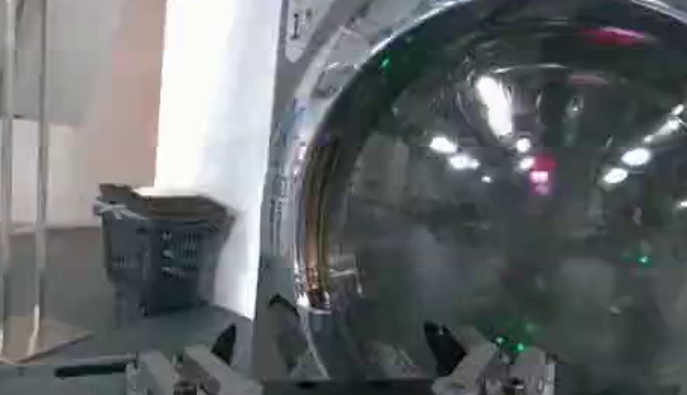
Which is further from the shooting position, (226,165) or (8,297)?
(226,165)

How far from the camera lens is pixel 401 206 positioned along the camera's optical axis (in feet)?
1.878

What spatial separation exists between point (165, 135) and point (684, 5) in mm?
2076

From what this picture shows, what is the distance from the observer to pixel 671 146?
0.420m

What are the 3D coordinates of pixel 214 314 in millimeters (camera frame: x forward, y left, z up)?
(1820, 483, -432)

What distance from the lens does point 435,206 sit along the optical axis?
55.1 centimetres

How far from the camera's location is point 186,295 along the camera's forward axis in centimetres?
178.0

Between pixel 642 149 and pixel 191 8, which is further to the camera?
pixel 191 8

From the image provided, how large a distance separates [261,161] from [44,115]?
726mm

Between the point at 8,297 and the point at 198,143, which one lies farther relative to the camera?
the point at 198,143

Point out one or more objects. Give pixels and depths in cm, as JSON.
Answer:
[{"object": "door", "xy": [533, 218], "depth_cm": 49.7}]

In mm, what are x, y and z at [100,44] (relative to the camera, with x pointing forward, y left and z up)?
(1594, 792, 497)

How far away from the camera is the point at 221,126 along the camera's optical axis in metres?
1.977

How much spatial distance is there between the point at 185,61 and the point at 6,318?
1.236 m

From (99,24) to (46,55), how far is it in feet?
0.725

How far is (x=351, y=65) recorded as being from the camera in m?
0.539

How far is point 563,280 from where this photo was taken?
1.588 ft

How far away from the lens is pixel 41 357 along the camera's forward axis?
4.222 feet
